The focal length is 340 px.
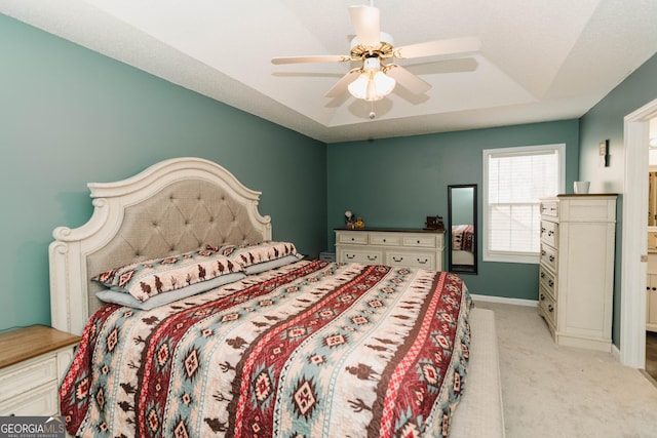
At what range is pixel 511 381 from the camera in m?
2.64

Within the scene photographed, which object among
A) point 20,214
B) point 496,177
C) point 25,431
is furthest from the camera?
point 496,177

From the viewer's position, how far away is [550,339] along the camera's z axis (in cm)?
340

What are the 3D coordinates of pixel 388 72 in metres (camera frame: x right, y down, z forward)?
(0.40, -0.97, 2.24)

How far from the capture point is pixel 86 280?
2039 mm

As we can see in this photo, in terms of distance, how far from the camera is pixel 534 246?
445 cm

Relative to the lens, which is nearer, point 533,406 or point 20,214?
point 20,214

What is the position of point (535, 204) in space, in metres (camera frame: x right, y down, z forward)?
(2.72, -0.19, 4.44)

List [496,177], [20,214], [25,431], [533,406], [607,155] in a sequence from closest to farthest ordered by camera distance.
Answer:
[25,431], [20,214], [533,406], [607,155], [496,177]

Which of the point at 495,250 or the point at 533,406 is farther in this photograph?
the point at 495,250

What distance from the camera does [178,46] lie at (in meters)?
2.25

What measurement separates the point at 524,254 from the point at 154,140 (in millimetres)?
4506

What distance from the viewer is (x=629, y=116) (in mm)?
2713

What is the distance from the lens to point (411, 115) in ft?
13.2

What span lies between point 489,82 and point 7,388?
4.26 meters

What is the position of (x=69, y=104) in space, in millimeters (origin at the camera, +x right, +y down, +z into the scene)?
(-1631, -723, 2123)

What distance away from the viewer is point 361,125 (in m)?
4.45

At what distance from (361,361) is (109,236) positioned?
1829 mm

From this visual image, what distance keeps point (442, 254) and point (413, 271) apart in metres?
2.01

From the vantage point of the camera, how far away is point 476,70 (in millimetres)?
3436

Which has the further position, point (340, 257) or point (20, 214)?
point (340, 257)

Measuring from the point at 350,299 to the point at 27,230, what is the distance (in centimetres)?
191

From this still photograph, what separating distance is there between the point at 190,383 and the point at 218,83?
7.64 feet
